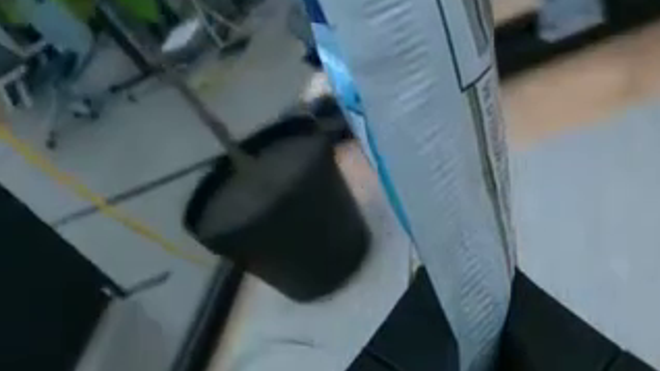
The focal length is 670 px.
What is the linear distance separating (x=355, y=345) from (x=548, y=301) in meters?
0.36

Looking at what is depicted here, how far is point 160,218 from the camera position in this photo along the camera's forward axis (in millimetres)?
2972

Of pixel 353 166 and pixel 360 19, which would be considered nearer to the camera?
pixel 360 19

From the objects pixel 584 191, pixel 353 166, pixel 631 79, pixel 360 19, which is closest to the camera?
pixel 360 19

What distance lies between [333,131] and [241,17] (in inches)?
163.41

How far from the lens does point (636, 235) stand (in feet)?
1.20

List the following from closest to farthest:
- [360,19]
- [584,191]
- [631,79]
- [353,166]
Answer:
[360,19], [584,191], [631,79], [353,166]

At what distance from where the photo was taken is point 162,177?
10.894 ft

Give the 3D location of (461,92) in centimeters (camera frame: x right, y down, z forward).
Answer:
(1.5, -1.1, 7.7)

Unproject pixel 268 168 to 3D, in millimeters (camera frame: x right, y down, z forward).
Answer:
(-41, -12, 475)

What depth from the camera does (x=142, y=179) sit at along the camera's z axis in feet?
11.34

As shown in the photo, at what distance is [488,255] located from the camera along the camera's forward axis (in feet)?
0.27

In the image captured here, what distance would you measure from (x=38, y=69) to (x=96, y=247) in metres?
2.50

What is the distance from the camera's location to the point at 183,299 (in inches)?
93.22

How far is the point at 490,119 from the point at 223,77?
3.91 meters

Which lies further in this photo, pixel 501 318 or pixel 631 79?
pixel 631 79

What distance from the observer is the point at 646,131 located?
41.8 centimetres

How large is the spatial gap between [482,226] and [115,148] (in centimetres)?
418.8

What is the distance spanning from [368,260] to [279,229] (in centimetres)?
8.6

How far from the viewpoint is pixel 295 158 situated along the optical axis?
0.46m

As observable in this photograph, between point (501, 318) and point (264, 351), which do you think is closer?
point (501, 318)

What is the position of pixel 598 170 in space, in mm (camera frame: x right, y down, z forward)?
(174, -9, 418)

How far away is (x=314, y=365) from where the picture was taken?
0.44 metres
